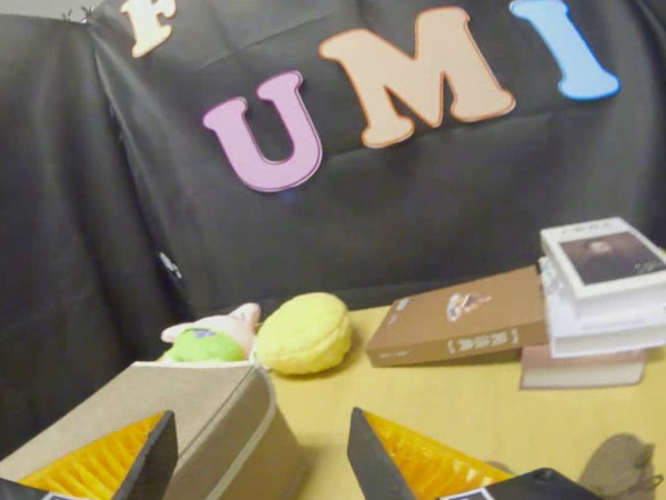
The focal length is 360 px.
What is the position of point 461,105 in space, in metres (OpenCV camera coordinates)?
(0.282, -0.351, 0.685)

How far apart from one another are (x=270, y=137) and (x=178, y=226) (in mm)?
410

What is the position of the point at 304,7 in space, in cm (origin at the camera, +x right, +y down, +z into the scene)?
(-3.2, -67.6, 69.2)

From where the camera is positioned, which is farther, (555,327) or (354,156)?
(354,156)

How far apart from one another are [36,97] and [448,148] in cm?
109.4

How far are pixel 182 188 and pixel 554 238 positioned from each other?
0.942 meters

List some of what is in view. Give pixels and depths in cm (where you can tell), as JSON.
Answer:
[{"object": "small plush toy", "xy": [208, 338], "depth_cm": 57.4}, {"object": "brown book", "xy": [463, 318], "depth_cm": 48.9}, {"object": "yellow table", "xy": [494, 408], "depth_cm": 36.5}, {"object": "grey-brown shoe", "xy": [619, 470]}, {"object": "round yellow plush", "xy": [306, 333], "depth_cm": 52.1}, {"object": "storage box", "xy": [205, 483], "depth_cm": 20.4}]

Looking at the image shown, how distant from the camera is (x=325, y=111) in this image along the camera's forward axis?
78.4 cm

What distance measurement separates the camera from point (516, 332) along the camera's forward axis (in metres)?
0.412

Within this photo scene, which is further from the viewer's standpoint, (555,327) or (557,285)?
(557,285)

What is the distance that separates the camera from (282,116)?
819 millimetres

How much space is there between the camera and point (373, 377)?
1.626ft

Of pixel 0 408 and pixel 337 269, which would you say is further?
pixel 337 269

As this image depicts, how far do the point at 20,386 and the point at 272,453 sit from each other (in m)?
0.653

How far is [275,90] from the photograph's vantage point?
0.798 m

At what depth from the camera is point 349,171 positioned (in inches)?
32.27

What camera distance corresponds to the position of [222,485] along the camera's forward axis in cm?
22.0

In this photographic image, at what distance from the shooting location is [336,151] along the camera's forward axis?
812mm
